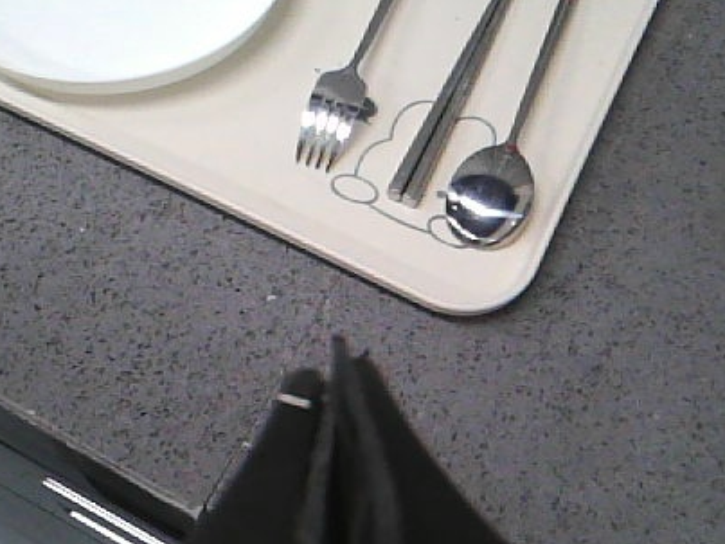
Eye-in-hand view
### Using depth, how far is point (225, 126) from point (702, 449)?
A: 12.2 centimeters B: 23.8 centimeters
B

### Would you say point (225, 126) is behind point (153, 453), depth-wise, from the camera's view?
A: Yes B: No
A

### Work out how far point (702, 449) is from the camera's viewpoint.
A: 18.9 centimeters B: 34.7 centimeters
B

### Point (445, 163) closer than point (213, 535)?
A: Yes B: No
B

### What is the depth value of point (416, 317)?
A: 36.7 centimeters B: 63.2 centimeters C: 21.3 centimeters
A

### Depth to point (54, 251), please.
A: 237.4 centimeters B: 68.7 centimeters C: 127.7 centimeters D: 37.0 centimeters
D

